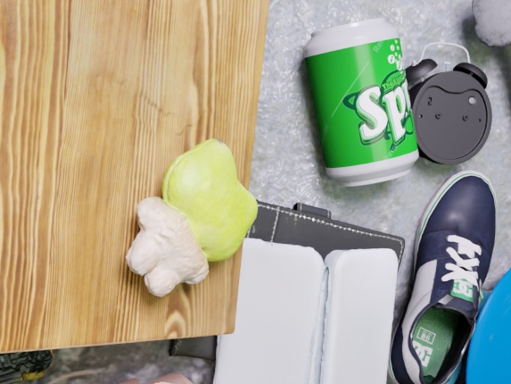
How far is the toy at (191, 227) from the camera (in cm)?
58.9
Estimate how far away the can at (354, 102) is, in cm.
75.4
